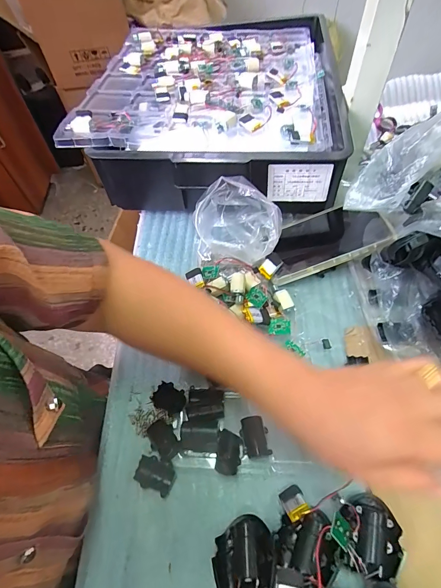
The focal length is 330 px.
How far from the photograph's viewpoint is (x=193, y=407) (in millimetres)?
346

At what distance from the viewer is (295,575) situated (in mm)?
265

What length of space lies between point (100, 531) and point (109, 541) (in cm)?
1.2

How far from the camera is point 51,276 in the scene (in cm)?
24.3

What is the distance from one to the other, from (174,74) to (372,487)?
61.5 centimetres

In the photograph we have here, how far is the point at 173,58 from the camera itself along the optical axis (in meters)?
0.573

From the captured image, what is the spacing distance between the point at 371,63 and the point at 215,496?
0.516 metres

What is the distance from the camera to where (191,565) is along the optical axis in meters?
0.294

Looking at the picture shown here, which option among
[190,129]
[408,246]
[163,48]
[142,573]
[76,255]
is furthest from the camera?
[163,48]

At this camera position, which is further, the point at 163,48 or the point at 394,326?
the point at 163,48

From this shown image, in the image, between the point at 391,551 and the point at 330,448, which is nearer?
the point at 330,448

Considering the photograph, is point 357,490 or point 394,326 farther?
point 394,326

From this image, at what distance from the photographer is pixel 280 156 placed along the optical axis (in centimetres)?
39.8

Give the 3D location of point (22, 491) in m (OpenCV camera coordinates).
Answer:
(-0.123, 0.123, 0.207)

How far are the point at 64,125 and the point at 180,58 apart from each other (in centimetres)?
25.4

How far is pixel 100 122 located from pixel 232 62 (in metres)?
0.256

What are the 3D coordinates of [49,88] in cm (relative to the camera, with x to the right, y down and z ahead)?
(-75.3, -90.7, 146.6)

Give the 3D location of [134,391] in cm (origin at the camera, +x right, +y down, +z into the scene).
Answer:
(-9.7, 11.0, 37.6)

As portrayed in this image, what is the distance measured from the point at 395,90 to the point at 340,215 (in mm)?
376

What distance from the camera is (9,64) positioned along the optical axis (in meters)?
1.411

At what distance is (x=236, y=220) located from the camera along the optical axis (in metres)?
0.453

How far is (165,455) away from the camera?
0.329 metres

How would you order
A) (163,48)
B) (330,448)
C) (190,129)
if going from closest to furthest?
(330,448) → (190,129) → (163,48)
